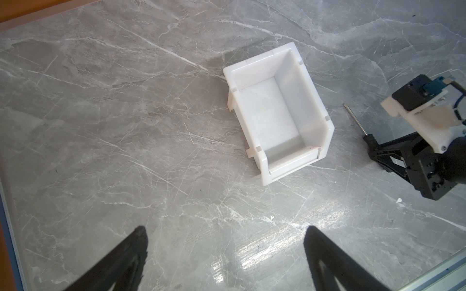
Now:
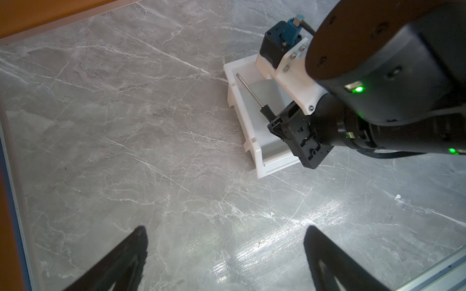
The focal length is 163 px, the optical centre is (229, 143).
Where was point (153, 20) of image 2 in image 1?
[148, 11]
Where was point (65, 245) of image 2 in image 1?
[57, 249]
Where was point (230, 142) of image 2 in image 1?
[229, 143]
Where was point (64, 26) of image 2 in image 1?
[51, 16]
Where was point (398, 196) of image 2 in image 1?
[399, 199]
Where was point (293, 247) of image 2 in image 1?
[292, 251]
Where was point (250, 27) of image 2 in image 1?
[251, 21]
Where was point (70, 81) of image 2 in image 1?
[59, 77]
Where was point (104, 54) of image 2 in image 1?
[96, 48]
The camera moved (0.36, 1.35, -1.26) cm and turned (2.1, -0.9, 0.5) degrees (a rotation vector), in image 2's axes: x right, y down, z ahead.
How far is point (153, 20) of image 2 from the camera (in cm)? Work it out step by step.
Match in image 1: (148, 11)
Lens distortion: small, but non-square pixels can throw off triangulation
Depth by eye ~ 36.0 cm
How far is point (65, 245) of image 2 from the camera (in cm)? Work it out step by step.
Match in image 1: (57, 249)
Lens distortion: small, but non-square pixels can throw off triangulation
Depth by eye ~ 28.1 cm
